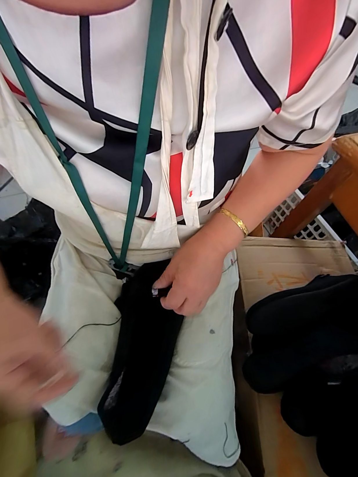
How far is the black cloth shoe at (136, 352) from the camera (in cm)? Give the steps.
Opposite edges: (157, 261), (125, 444)
Actual size across the line of sight ≈ 29.2 cm
Size in the image = √((157 − 125)² + (444 − 261)²) = 186 px
Focal length ≈ 210 px
Distance from the camera = focal length × actual size ÷ size in the image = 210 × 29.2 ÷ 186 = 33.0 cm
